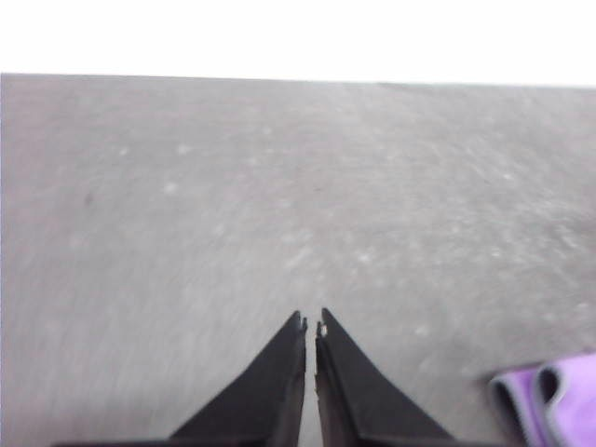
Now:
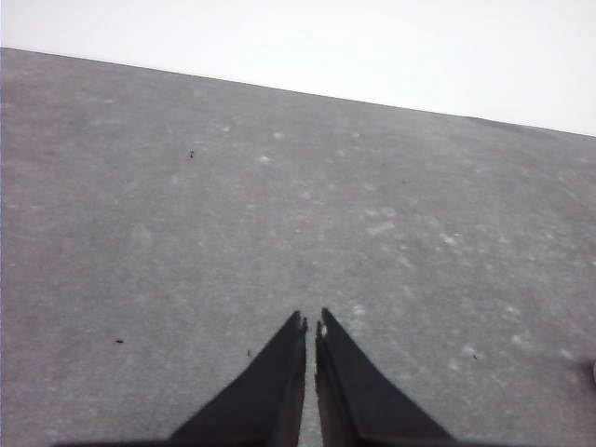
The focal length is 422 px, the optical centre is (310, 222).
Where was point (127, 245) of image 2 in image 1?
[32, 348]
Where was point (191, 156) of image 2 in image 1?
[88, 203]
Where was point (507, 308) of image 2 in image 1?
[416, 330]
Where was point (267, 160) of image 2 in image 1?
[174, 189]
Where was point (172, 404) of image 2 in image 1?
out of view
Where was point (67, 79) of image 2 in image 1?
out of view
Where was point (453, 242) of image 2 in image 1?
[367, 259]
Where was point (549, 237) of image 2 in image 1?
[455, 231]
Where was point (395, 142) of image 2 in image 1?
[308, 133]
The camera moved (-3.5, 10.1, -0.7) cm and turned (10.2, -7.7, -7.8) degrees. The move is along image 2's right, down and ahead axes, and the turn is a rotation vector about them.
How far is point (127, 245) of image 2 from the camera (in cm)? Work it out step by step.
Same point in image 1: (32, 348)
Lens distortion: small
Without the rotation = (32, 348) rotated by (-10.2, 7.7, 7.8) degrees = (75, 385)
Shift in y = 385 - 245 = 140 px
Pixels from centre = 385 - 222 = 163 px
Depth = (focal length * move down - pixels from centre * move ahead) / shift = (422 * 10.1 - 163 * (-0.7)) / 140 = (4262.2 - (-114.1)) / 140 = 4376.3 / 140 = 31.3 cm
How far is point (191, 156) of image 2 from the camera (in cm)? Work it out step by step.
Same point in image 1: (88, 203)
Lens distortion: small
Without the rotation = (88, 203) rotated by (-10.2, 7.7, 7.8) degrees = (155, 253)
Shift in y = 253 - 156 = 97 px
Pixels from centre = 253 - 222 = 31 px
Depth = (focal length * move down - pixels from centre * move ahead) / shift = (422 * 10.1 - 31 * (-0.7)) / 97 = (4262.2 - (-21.7)) / 97 = 4283.9 / 97 = 44.2 cm
